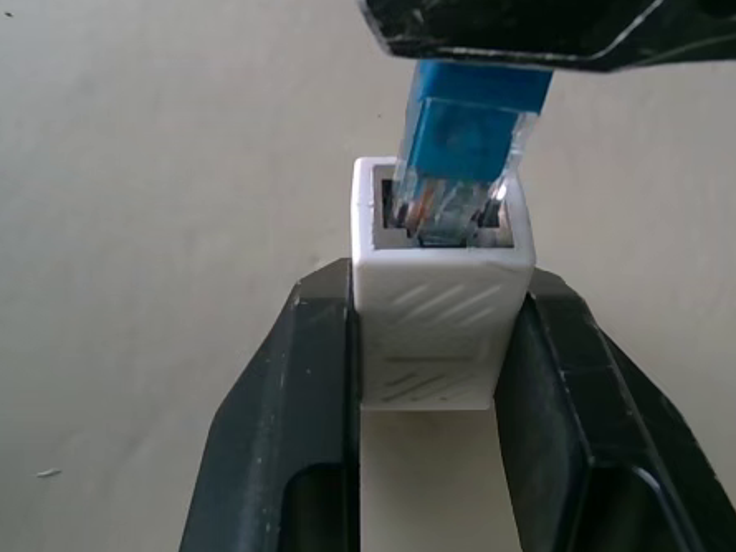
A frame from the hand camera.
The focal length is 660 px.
(1) Between the spot at (606,98) and the white coupler at (435,329), which is at greater depth? Reply in plain English.
Solution: The spot at (606,98), I'd say.
(2) Which of the spot at (257,372) and the spot at (655,222) is the camera farther from? Reply in plain English.
Solution: The more distant is the spot at (655,222).
(3) i need the depth for the spot at (488,144)
Reply in plain English.
Solution: I'd estimate 6.8cm.
(4) From where the camera sits, does the spot at (414,299) lie nearer than the spot at (133,48)? True or false?
Solution: true
(5) Is the spot at (238,68) less than 29cm out from the lens? True or false?
Solution: true
(6) What's the as-the-crow-flies distance from the spot at (655,222) to the white coupler at (435,329)? Reply in plain English.
Solution: Around 5.9cm.
(7) If you measured straight from the spot at (414,299) to the spot at (238,68) with a ruler, what would you get? Reply in plain English.
Solution: That's roughly 6.7cm.
